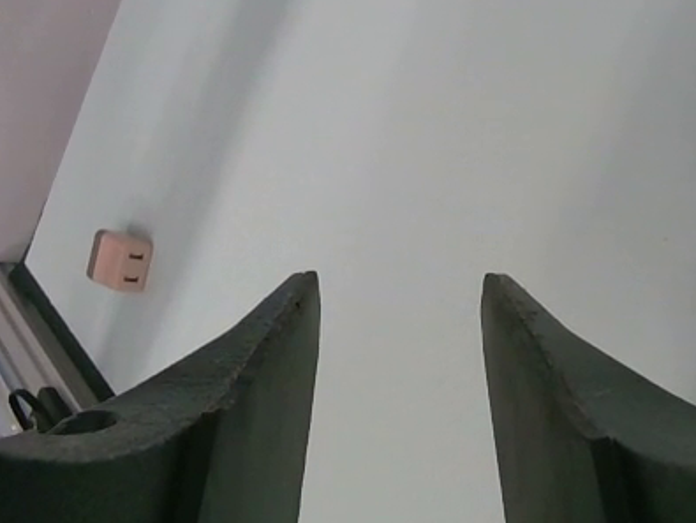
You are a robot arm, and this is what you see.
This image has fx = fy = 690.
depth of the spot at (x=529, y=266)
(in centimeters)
32.3 cm.
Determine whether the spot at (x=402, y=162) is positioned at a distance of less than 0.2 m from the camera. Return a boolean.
False
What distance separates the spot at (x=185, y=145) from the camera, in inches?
21.3 in.
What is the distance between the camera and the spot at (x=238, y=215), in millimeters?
484 mm.
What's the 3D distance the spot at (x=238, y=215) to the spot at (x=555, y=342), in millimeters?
399 mm.
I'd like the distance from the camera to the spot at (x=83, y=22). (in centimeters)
69.5 cm.
